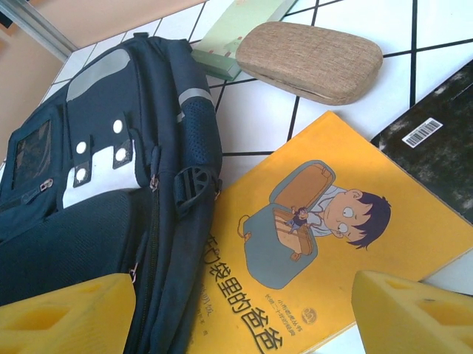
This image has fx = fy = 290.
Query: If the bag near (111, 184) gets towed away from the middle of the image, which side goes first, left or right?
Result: left
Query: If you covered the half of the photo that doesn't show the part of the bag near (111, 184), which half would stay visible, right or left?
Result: left
